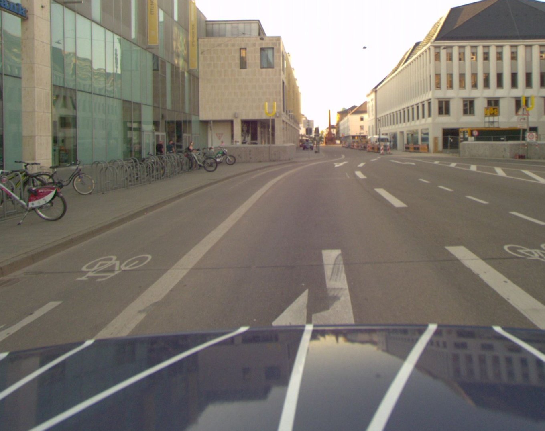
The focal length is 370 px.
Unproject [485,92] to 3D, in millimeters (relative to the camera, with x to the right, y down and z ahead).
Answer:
(25231, -14127, 38923)

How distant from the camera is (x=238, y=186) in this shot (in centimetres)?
1351

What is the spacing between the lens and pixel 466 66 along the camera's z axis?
38590 mm

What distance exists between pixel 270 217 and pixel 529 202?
596cm

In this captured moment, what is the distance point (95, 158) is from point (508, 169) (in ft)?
77.7

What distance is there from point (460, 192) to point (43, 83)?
15.5 m

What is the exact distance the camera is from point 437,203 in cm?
847

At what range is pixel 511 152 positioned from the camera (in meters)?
22.3

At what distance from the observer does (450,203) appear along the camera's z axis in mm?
8372

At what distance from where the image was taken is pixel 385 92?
67619mm

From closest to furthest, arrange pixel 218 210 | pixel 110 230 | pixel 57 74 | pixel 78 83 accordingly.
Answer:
pixel 110 230
pixel 218 210
pixel 57 74
pixel 78 83

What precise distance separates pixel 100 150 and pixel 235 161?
8.59 meters

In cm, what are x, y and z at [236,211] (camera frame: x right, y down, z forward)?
(-80, -15, 892)

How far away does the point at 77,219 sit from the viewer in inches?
337

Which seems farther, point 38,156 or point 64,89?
point 64,89

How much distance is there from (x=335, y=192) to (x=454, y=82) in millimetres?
37326

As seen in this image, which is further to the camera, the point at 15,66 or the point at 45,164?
the point at 15,66

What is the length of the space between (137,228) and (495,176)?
39.9 feet

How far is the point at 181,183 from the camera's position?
14650mm

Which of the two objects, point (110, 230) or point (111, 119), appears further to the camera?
point (111, 119)

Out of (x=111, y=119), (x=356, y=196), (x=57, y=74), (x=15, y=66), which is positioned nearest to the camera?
(x=356, y=196)

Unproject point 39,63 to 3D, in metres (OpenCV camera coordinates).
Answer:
(-8.82, -5.79, 14.02)

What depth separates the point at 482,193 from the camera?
9.60m
